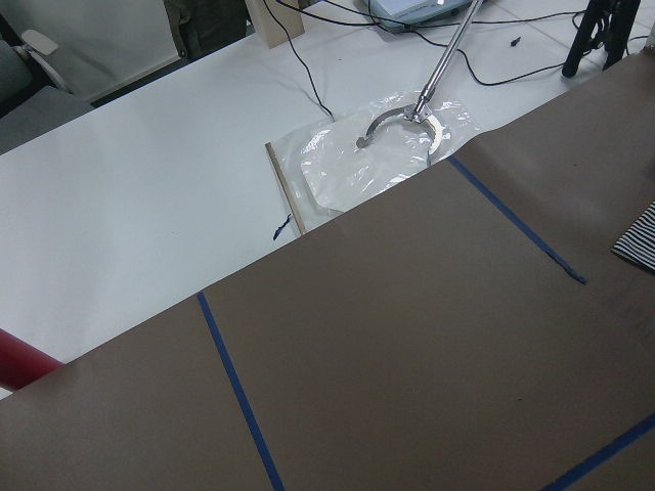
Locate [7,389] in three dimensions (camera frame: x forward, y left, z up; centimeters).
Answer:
(63.1, 42.7, -18.8)

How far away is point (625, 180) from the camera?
61.3cm

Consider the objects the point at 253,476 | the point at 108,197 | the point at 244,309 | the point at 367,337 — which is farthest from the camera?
the point at 108,197

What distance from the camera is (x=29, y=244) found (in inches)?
35.22

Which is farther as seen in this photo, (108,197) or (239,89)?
(239,89)

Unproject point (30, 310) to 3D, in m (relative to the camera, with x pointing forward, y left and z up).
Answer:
(0.807, 0.506, -0.106)

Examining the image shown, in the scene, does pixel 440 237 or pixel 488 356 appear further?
pixel 440 237

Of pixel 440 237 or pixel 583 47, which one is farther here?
pixel 583 47

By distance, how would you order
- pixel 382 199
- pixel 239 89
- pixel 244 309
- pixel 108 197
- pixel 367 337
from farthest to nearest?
1. pixel 239 89
2. pixel 108 197
3. pixel 382 199
4. pixel 244 309
5. pixel 367 337

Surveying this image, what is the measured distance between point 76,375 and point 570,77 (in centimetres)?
94.7

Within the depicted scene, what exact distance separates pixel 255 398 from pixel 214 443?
0.210 ft

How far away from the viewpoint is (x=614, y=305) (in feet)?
1.73

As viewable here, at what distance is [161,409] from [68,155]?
27.77 inches

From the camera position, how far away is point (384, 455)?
488 mm

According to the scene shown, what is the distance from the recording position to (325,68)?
102.8 cm

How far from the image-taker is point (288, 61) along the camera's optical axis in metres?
1.06

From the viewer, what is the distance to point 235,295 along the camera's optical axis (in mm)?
630

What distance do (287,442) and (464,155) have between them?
0.45 meters

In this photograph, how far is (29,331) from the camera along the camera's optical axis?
78.2cm

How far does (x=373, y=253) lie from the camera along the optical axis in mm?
626

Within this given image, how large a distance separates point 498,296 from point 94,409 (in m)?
0.50

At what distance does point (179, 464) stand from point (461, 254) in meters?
0.41

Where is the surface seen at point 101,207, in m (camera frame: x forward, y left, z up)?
(0.917, 0.436, 0.079)
